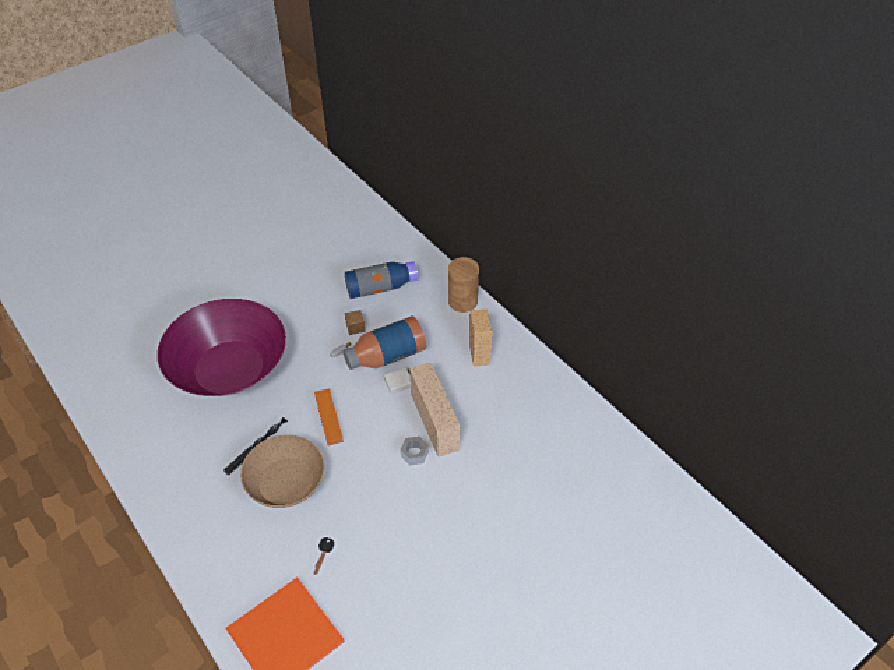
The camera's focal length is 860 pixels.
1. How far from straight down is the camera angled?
About 41°
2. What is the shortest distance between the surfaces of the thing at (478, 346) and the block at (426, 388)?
About 0.07 metres
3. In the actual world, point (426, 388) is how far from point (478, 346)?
About 0.11 metres
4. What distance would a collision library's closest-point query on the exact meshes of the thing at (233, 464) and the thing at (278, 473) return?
About 0.02 metres
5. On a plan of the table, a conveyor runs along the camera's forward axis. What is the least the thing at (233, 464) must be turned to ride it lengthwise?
About 39°
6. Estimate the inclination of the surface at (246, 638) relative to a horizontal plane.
About 0°
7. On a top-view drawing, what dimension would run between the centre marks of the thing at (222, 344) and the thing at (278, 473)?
About 0.22 metres
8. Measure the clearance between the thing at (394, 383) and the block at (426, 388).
About 0.01 metres
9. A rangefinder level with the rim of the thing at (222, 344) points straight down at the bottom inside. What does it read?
About 0.05 metres
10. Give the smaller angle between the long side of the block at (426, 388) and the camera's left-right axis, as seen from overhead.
About 70°
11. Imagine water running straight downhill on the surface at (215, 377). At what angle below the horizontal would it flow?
About 0°
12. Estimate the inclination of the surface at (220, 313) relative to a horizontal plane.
About 53°
